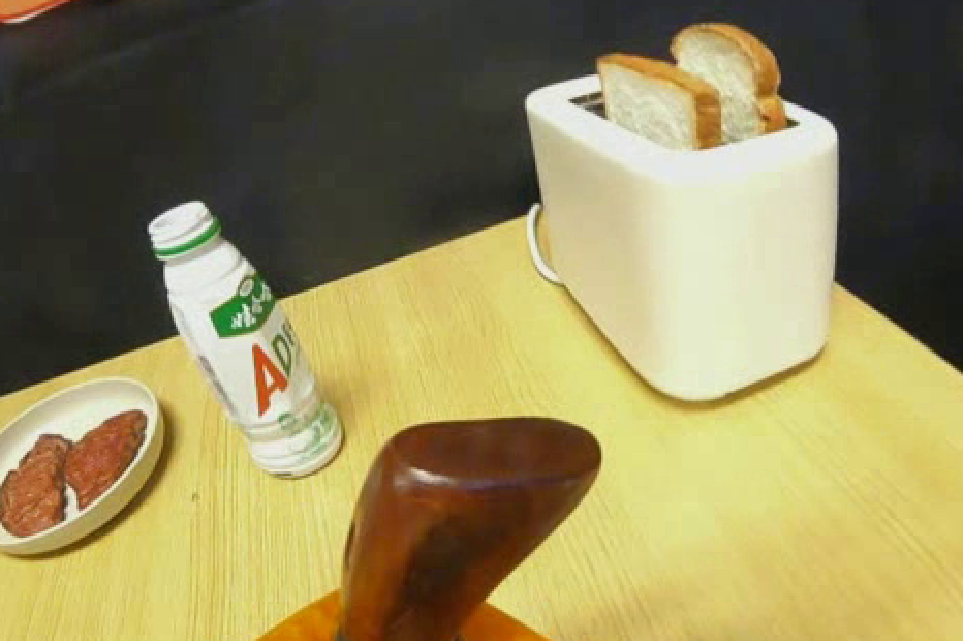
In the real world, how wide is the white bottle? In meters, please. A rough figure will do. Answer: roughly 0.06 meters
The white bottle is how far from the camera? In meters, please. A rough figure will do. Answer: 0.35 meters.
